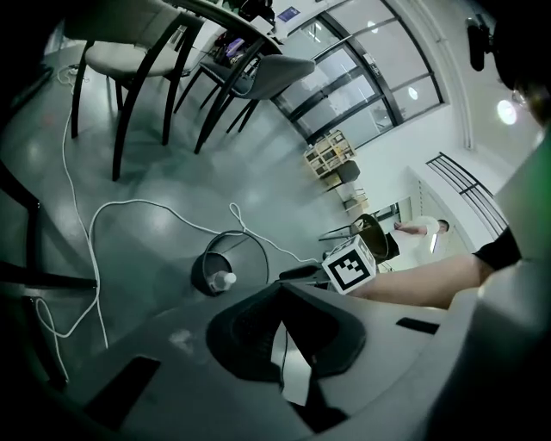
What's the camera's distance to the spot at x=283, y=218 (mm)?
1117 mm
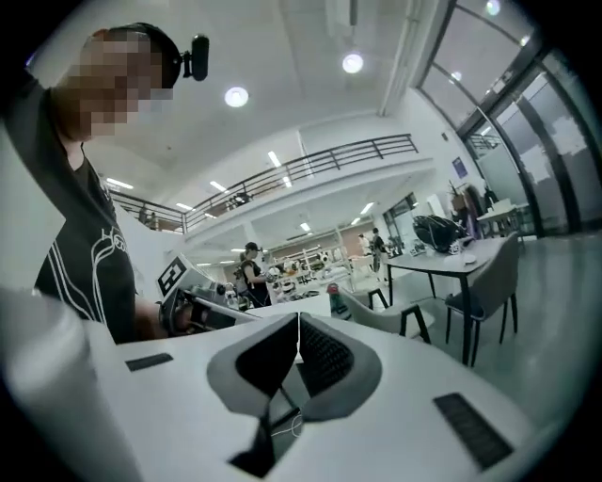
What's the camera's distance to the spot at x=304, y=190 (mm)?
3260 mm
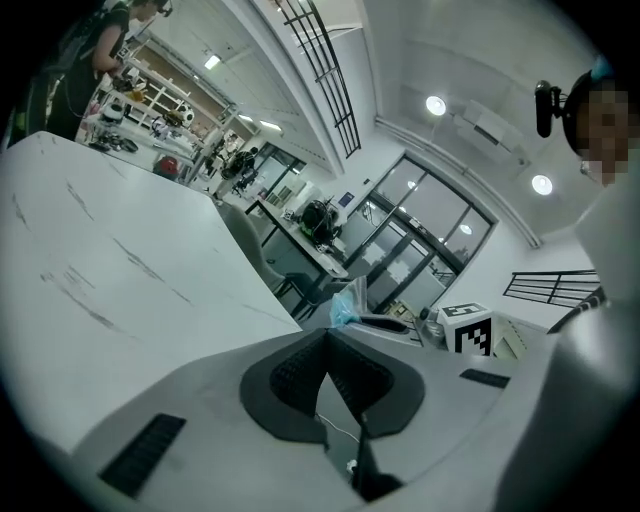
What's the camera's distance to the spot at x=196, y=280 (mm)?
226 mm
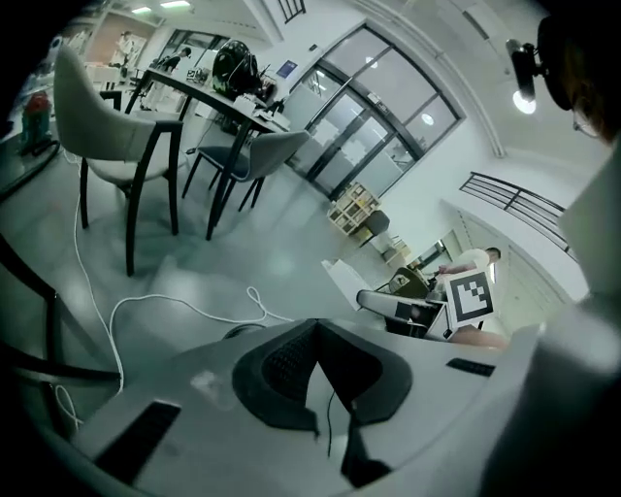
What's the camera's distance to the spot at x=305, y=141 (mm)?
768 mm
